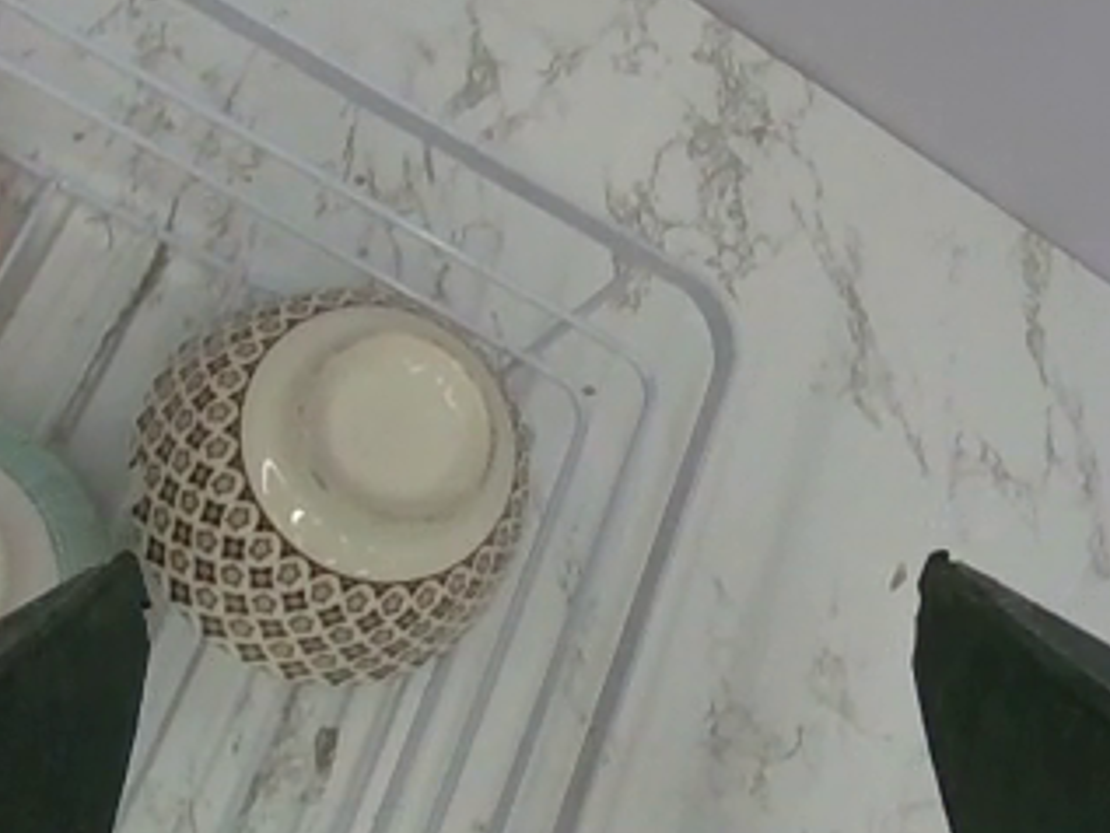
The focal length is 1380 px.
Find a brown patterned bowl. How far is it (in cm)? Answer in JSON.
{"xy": [327, 502], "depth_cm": 33.7}
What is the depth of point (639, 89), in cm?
51.7
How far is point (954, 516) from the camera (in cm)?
53.3
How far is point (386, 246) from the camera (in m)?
0.455
